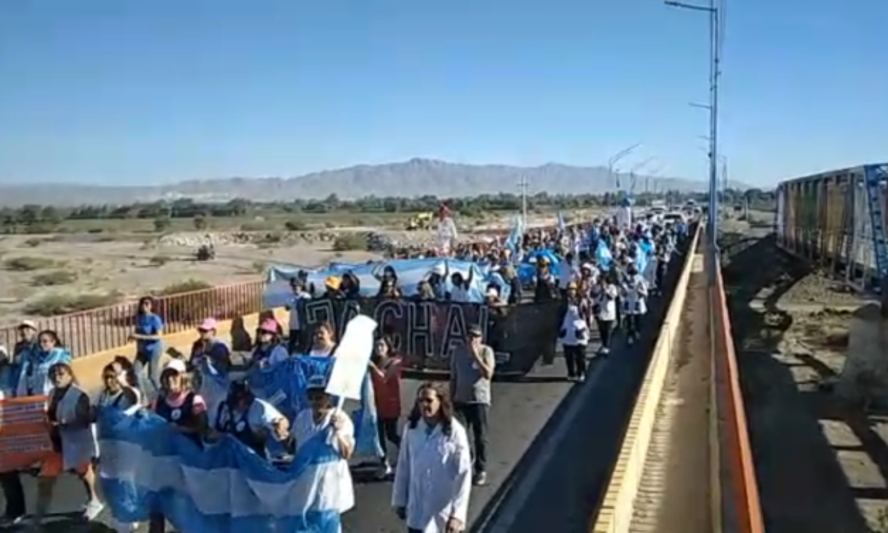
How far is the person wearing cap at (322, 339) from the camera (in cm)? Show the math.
Edges: (328, 321), (319, 357)
Physical size ~ 36.0 cm
Size in pixels = sqrt((328 - 319)**2 + (357 - 321)**2) = 37 px
Focal length ~ 1060 px
Depth = focal length * physical size / size in pixels = 1060 * 36.0 / 37 = 1031.4 cm
